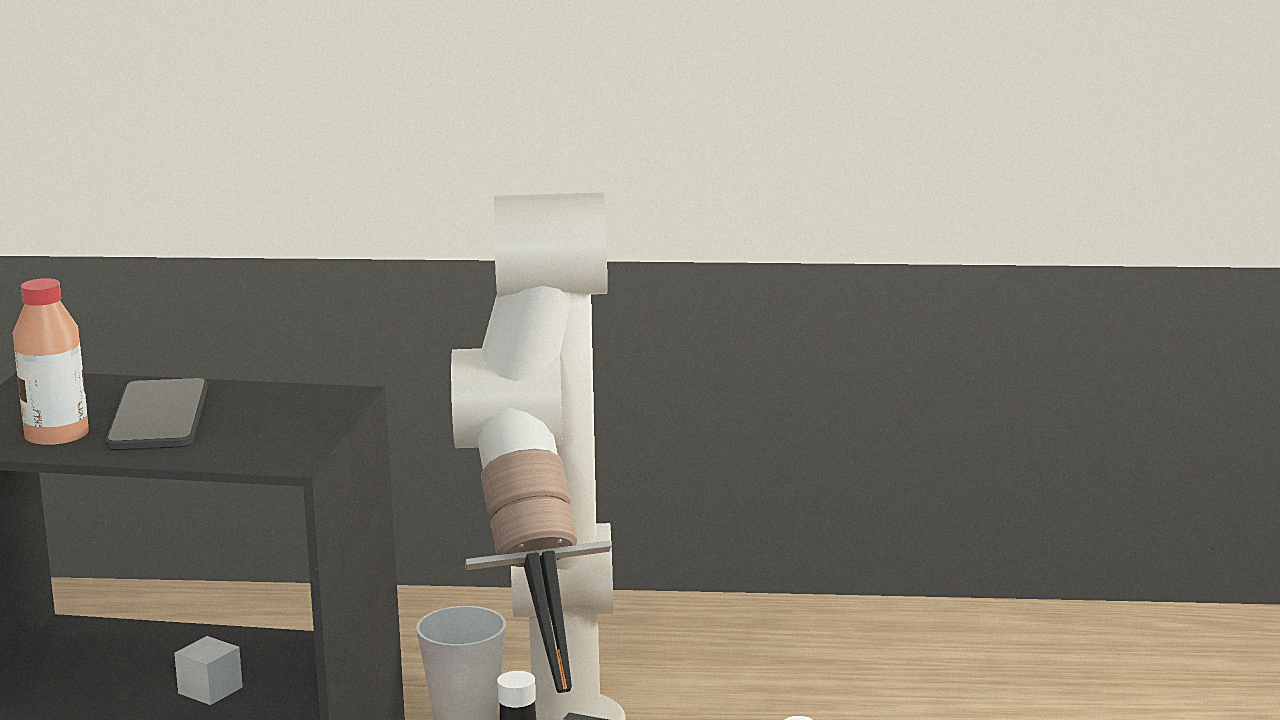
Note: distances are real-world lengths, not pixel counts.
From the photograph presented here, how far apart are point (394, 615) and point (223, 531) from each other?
290.5 cm

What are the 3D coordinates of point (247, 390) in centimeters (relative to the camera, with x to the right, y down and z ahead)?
(-33.4, 2.6, 200.7)

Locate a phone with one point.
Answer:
[157,414]

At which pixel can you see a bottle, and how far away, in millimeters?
(49, 367), 1876 millimeters

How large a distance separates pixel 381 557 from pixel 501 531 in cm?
11.4

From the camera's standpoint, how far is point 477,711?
7.880ft

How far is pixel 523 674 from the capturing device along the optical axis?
1.888m

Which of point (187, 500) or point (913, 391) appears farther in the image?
point (913, 391)

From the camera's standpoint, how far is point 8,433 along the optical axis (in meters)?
1.922

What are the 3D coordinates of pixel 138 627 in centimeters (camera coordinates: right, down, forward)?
(-44.9, 24.0, 211.4)

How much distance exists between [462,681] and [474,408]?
39.2 cm

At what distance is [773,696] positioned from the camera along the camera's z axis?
2483mm

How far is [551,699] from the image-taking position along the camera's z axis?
7.669 feet

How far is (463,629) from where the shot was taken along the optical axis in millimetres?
2450

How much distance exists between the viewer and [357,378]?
5755 millimetres

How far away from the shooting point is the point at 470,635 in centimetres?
245.1

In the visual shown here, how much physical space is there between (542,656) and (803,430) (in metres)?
3.084

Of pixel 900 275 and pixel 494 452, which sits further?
pixel 900 275

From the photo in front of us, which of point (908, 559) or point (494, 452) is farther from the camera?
point (908, 559)
